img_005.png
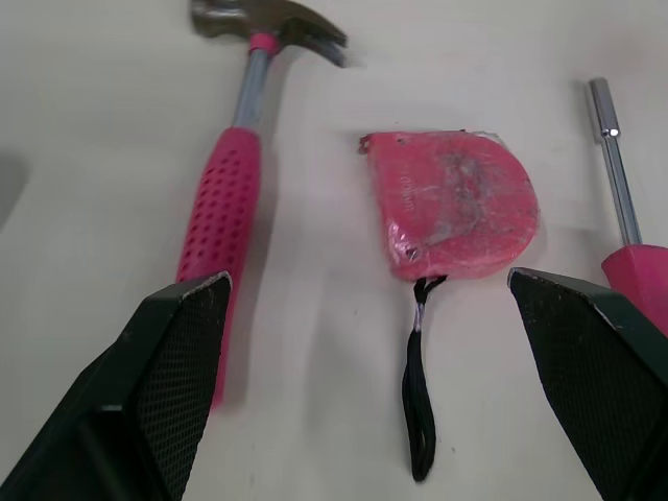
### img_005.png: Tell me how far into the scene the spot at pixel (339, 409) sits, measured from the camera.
about 129 millimeters

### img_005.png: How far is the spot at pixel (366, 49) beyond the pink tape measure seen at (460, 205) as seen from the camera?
about 41 millimeters

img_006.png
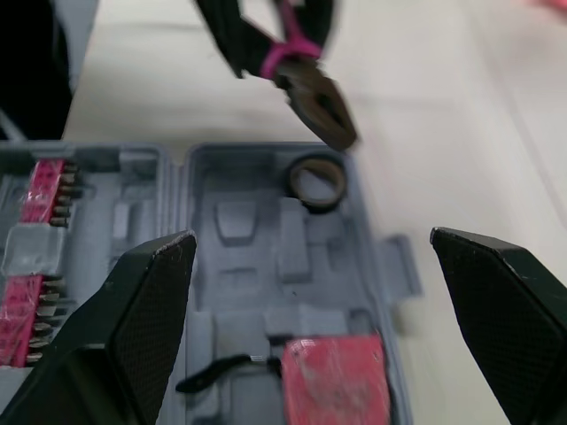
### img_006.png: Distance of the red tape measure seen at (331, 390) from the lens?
about 180 millimeters

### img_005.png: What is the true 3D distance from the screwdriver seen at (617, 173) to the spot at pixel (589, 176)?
about 10 millimeters

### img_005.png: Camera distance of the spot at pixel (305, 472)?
about 121 millimeters

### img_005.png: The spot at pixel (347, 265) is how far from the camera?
about 148 millimeters

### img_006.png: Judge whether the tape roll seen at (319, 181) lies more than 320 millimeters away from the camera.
no

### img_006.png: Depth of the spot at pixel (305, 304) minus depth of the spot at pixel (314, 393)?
about 29 millimeters

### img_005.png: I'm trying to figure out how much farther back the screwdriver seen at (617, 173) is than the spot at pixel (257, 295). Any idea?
about 24 millimeters

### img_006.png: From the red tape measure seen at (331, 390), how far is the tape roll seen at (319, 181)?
about 134 millimeters

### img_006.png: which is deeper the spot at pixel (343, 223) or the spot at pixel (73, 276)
the spot at pixel (343, 223)

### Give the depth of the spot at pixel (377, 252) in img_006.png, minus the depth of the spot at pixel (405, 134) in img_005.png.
59 millimeters

